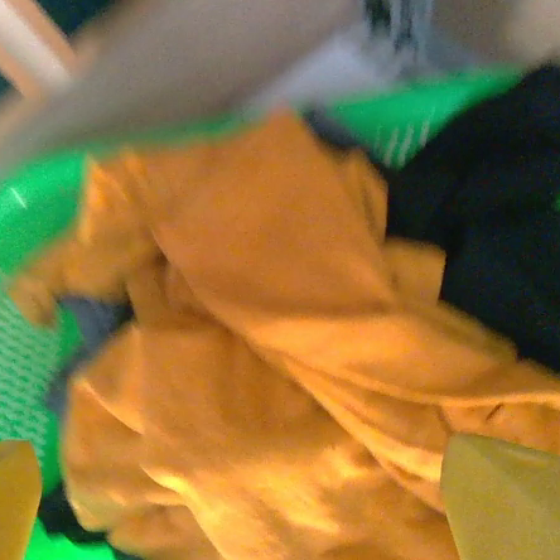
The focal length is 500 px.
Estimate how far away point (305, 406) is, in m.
0.183
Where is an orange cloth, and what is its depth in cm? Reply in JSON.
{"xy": [257, 431], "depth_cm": 17.6}
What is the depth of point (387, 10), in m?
0.389
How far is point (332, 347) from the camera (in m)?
0.174
